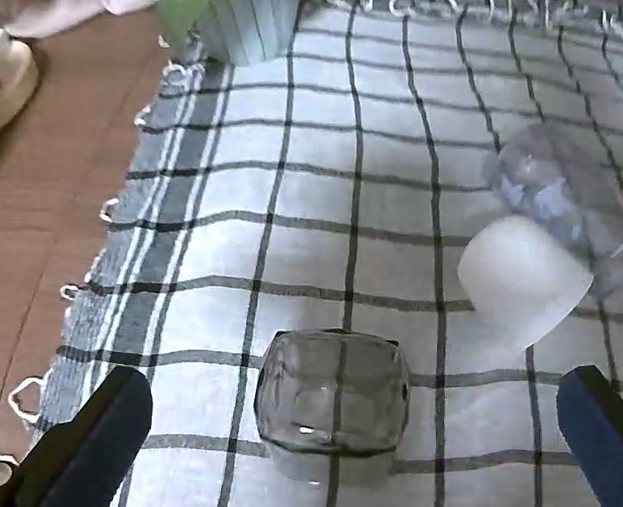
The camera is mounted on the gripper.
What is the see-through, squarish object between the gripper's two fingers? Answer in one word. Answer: Glass
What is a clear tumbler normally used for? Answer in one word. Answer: Drinking
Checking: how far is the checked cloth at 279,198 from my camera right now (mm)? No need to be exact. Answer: 368mm, roughly.
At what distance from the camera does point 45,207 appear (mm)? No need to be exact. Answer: I'd estimate 383mm.
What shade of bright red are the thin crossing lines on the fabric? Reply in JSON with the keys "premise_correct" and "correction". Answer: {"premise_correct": false, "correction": "The thin crossing lines are dark grey or black, not red."}
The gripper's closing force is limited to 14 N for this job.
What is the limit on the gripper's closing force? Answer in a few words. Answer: 14 N
